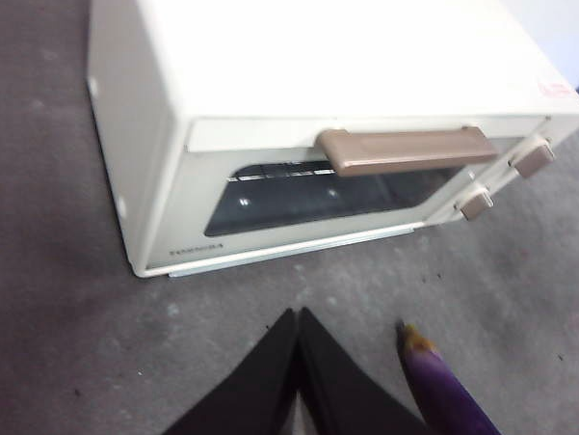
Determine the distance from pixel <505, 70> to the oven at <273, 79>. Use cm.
Around 21.6 centimeters.
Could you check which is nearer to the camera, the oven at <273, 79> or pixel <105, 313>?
The oven at <273, 79>.
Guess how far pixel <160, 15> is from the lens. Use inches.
Around 8.7 inches.
